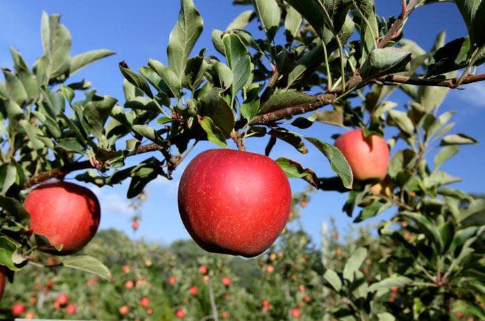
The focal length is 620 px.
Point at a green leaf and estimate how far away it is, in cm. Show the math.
Location: (237, 62)
Edge pixels: (232, 33), (242, 88)
Span in pixels = √((242 - 232)² + (88 - 33)²) = 56 px
Real span ≈ 4.0 cm
Distance = focal length × real span / span in pixels = 620 × 4.0 / 56 = 44.3 cm
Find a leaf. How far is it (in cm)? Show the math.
Location: (55, 46)
Edge pixels: (52, 15), (58, 76)
Span in pixels = √((58 - 52)² + (76 - 15)²) = 61 px
Real span ≈ 6.6 cm
Distance = focal length × real span / span in pixels = 620 × 6.6 / 61 = 67.1 cm
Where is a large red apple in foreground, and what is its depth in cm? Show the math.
Location: (234, 201)
Edge pixels: (180, 182), (286, 219)
Span in pixels = √((286 - 180)² + (219 - 182)²) = 112 px
Real span ≈ 8.0 cm
Distance = focal length × real span / span in pixels = 620 × 8.0 / 112 = 44.3 cm
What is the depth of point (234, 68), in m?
0.45
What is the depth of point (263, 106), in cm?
43.1
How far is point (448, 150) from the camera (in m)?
0.80
